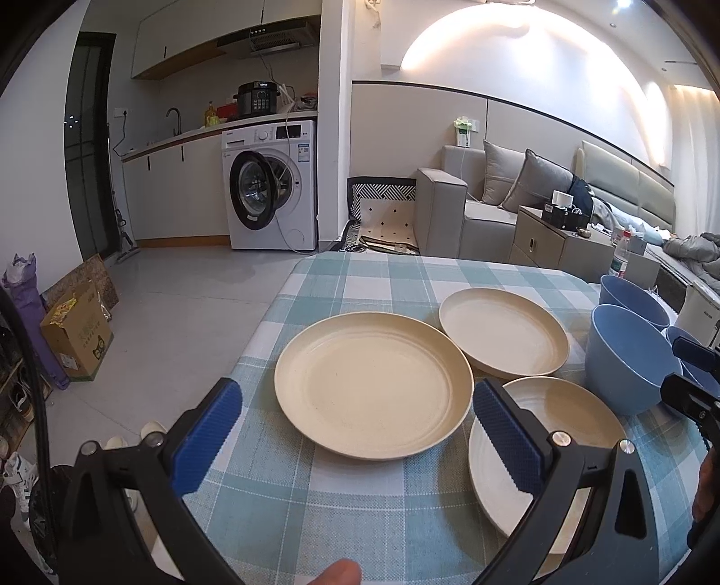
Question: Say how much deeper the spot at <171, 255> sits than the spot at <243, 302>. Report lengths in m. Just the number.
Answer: 0.5

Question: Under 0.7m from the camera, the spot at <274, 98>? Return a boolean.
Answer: false

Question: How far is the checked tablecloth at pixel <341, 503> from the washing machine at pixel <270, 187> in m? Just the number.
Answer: 1.4

